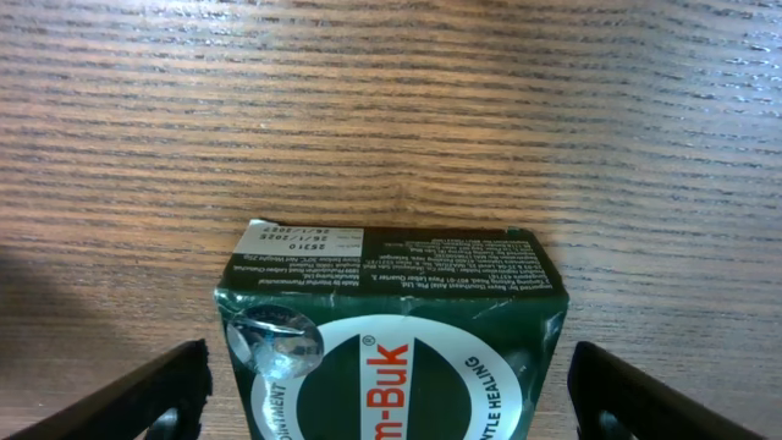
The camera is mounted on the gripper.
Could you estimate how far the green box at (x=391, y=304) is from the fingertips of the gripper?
3.2 centimeters in a straight line.

